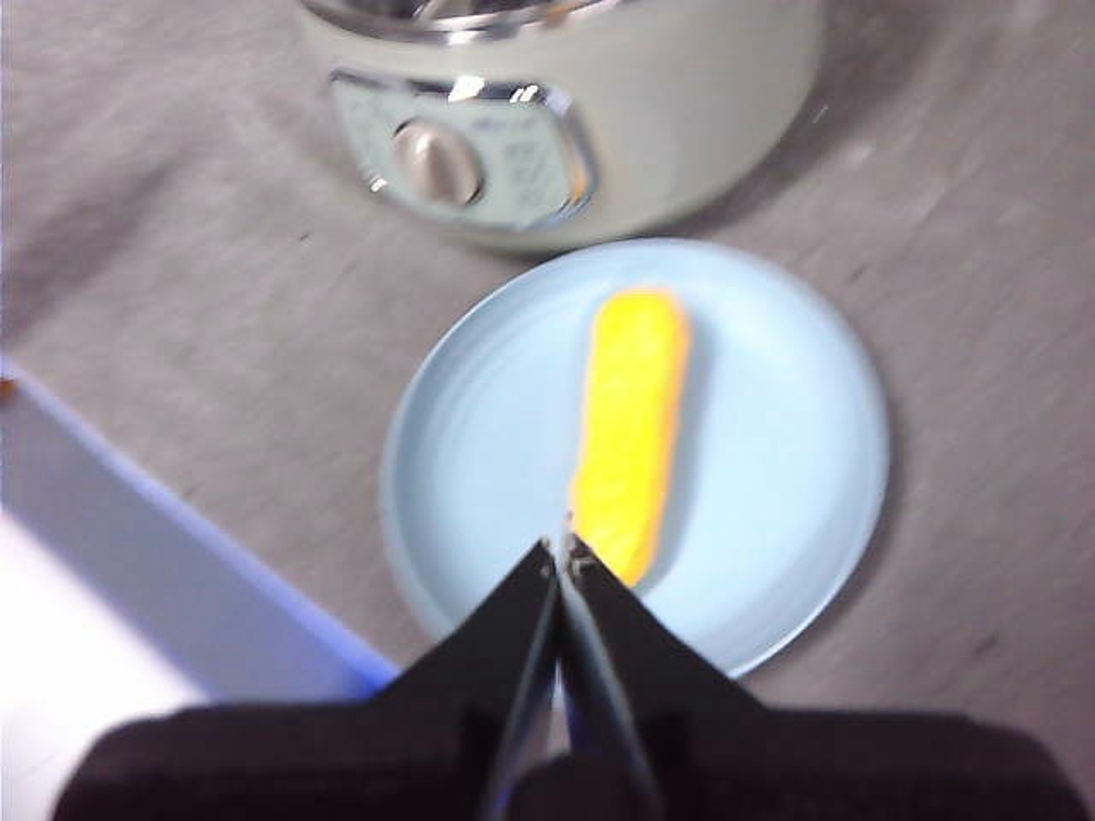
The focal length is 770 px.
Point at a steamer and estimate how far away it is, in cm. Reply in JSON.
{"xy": [683, 120], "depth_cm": 31.7}
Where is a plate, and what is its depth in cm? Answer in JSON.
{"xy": [787, 428], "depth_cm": 32.0}
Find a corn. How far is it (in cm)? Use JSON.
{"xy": [630, 431], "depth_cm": 30.1}
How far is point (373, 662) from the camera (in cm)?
31.5
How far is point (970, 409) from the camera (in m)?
0.314
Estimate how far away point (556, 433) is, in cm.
34.4
